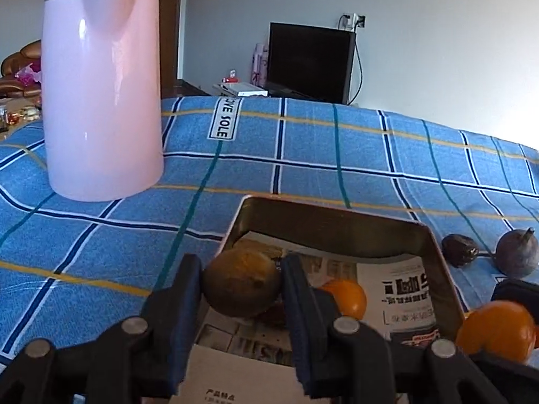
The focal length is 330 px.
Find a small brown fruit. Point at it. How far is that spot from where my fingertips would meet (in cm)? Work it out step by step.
Where the fingertips would meet: pixel (239, 266), depth: about 13.1 cm
Small brown fruit: pixel (242, 282), depth: about 10.8 cm
Forward = object depth - fingertip depth = 10.8 - 13.1 = -2.3 cm
Right of the fingertips: about 0.1 cm
Down from the fingertips: about 0.0 cm
Straight-line distance = sqrt(forward^2 + right^2 + down^2) = sqrt((-2.3)^2 + 0.1^2 + 0.0^2) = 2.3 cm
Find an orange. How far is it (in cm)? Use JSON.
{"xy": [351, 299], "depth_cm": 17.6}
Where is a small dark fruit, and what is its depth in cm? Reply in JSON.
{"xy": [458, 248], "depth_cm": 24.1}
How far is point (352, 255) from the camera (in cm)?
25.2
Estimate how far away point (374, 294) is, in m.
0.21
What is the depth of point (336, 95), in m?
1.66
